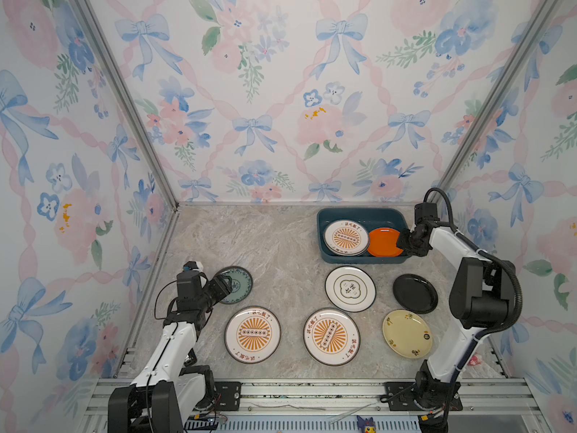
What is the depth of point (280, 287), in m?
0.970
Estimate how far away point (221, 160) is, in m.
1.091
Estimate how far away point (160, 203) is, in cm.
117.6
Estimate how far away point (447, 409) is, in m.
0.731
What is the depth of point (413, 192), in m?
1.228
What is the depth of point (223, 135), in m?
1.012
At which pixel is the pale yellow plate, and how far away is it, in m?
(407, 334), 0.862 m
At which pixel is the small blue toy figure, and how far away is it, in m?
(368, 427), 0.686 m
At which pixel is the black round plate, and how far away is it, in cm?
(414, 294), 94.3 cm
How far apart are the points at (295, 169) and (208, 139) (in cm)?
36.0
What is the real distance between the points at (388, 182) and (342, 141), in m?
0.307
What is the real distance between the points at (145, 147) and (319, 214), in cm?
70.6
